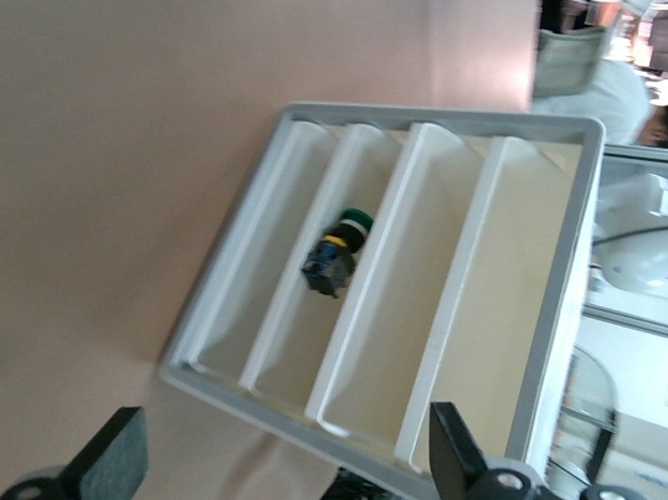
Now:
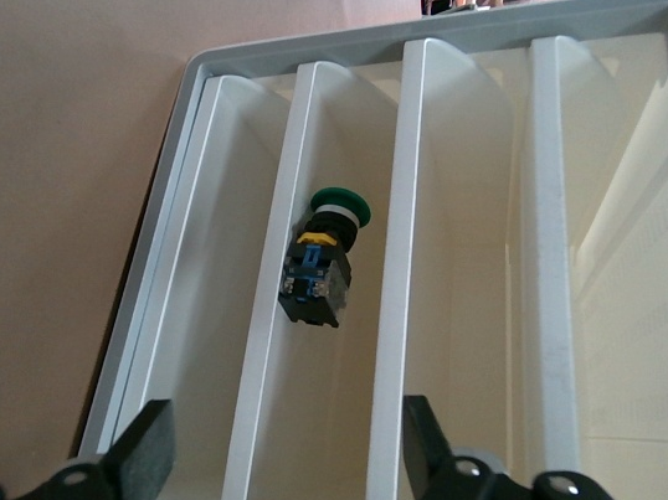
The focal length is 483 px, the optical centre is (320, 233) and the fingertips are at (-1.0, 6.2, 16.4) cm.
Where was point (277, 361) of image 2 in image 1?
[295, 311]
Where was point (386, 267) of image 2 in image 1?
[359, 266]
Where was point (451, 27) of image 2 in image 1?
[445, 118]
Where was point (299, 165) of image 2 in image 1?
[332, 192]
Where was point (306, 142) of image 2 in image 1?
[341, 176]
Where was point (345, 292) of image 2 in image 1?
[346, 277]
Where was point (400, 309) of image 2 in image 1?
[359, 292]
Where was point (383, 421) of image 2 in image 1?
[330, 357]
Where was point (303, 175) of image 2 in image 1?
[338, 196]
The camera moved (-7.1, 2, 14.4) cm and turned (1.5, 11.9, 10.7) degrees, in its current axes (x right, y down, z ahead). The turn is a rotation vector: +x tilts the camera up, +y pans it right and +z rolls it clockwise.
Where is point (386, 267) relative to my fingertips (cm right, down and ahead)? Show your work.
In image 1: (359, 266)
Lens distortion: small
With the camera's turn undone = (359, 266) rotated by (-1.5, -11.9, -10.7) degrees = (266, 280)
Disparity in x = 266 − 386 = -120 px
Pixels from centre = 266 − 320 = -54 px
Depth = (focal length × move right − pixels from centre × move ahead) / disparity = (483 × (-7.1) − (-54) × 14.4) / (-120) = (-3429.3 − (-777.6)) / (-120) = -2651.7 / (-120) = 22.1 cm
Right of the camera = (x − centre x) × depth / focal length = (386 − 320) × 22.1 / 483 = 3.0 cm
Down from the camera = (y − centre y) × depth / focal length = (267 − 233) × 22.1 / 483 = 1.6 cm
From the fingertips = (right, down, depth) − fingertips = (3.0, 1.6, 22.1) − (-1.0, 6.2, 16.4) = (4.0, -4.6, 5.7) cm
Between the fingers? no
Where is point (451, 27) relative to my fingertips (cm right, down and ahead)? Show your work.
In image 1: (445, 118)
Lens distortion: small
With the camera's turn undone = (445, 118) rotated by (-1.5, -11.9, -10.7) degrees = (321, 123)
Disparity in x = 321 − 451 = -130 px
Pixels from centre = 321 − 320 = 1 px
Depth = (focal length × move right − pixels from centre × move ahead) / disparity = (483 × (-7.1) − 1 × 14.4) / (-130) = (-3429.3 − 14.4) / (-130) = -3443.7 / (-130) = 26.5 cm
Right of the camera = (x − centre x) × depth / focal length = (451 − 320) × 26.5 / 483 = 7.2 cm
Down from the camera = (y − centre y) × depth / focal length = (27 − 233) × 26.5 / 483 = -11.3 cm
From the fingertips = (right, down, depth) − fingertips = (7.2, -11.3, 26.5) − (-1.0, 6.2, 16.4) = (8.2, -17.5, 10.1) cm
Between the fingers? no
